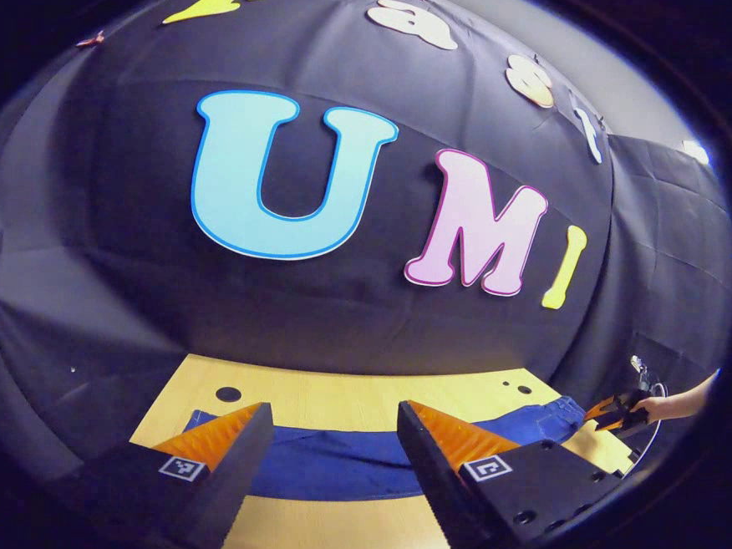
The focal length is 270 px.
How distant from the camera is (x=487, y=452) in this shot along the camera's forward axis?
79 mm

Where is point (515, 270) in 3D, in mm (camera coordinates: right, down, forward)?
(298, -12, 470)

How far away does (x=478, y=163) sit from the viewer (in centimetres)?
37.7

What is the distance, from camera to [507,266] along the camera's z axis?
1.512 ft

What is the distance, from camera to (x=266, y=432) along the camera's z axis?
11.8 centimetres

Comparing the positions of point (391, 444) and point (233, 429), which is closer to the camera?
point (233, 429)

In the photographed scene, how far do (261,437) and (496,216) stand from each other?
18.55 inches

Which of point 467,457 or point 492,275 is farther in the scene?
point 492,275

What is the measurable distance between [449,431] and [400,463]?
23.2 cm

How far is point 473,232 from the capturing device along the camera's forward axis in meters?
0.420

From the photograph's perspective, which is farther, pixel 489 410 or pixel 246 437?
pixel 489 410

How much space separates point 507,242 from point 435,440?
0.442 metres

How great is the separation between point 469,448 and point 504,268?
444mm

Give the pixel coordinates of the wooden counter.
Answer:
(347, 395)

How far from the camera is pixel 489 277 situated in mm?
460

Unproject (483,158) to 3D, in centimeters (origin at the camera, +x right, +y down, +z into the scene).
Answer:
(19.9, -21.7, 37.5)

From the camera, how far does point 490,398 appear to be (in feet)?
1.454

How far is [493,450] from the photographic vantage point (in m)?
0.079

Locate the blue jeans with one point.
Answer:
(338, 464)
